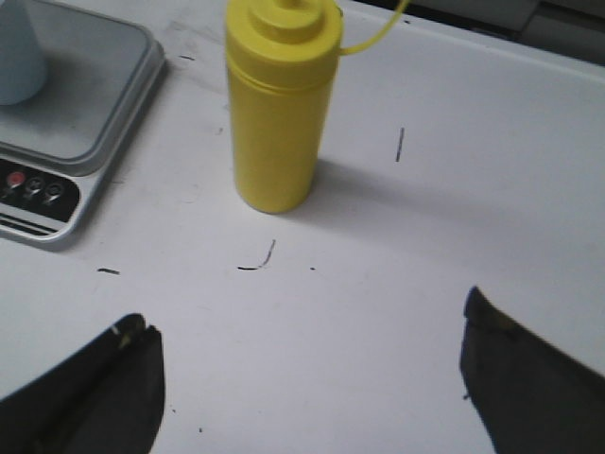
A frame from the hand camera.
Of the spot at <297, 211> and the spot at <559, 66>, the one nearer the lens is the spot at <297, 211>.
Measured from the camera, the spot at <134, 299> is 33.0 centimeters away.
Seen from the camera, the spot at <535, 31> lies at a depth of 48.5 centimeters.
